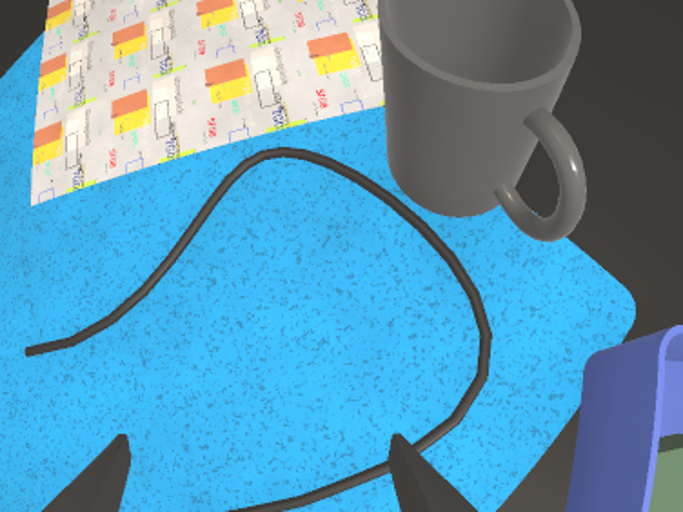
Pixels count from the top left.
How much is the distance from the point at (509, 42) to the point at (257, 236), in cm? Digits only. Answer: 15.5
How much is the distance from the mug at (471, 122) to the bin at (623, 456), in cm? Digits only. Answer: 13.3
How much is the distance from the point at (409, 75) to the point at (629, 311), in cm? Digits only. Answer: 16.3
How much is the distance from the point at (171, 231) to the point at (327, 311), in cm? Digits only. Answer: 9.6
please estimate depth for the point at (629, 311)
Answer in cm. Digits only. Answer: 22.7
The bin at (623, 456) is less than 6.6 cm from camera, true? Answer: No
